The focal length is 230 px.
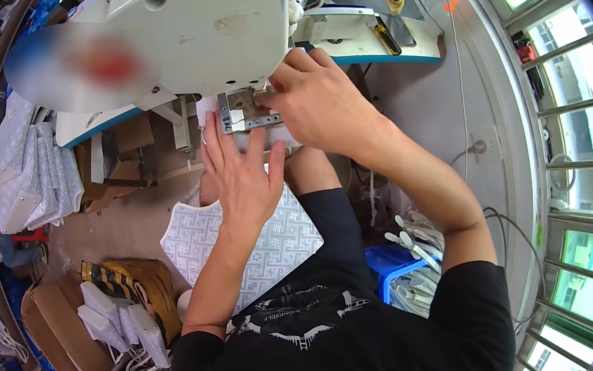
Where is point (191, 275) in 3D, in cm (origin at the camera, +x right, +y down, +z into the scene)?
(-21.8, 18.8, 41.8)

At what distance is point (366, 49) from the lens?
17.94 inches

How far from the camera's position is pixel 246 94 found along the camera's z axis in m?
0.30

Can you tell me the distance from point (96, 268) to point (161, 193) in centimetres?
59.3

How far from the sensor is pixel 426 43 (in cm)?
46.7

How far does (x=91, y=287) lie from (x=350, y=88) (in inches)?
54.59

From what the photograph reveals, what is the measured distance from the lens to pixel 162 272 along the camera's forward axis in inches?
40.58

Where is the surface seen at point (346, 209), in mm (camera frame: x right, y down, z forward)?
(128, 61, 571)

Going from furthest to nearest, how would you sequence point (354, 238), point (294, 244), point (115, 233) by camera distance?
1. point (115, 233)
2. point (354, 238)
3. point (294, 244)

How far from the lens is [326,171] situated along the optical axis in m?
0.57

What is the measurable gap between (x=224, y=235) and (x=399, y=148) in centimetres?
25.9

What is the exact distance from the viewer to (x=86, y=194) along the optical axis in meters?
0.51

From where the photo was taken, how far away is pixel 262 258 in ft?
1.46

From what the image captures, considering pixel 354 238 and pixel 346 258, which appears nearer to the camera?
pixel 346 258

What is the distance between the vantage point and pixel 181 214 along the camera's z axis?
1.460 feet

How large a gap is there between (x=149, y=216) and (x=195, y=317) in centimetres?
98.2

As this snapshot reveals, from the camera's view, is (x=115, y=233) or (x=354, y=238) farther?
(x=115, y=233)

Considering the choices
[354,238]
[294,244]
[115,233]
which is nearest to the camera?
[294,244]

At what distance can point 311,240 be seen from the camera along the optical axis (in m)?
0.48

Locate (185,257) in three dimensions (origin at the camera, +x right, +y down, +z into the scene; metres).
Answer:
(-0.232, 0.150, 0.423)

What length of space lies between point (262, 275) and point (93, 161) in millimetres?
675

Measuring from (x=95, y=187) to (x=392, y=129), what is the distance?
0.84 meters
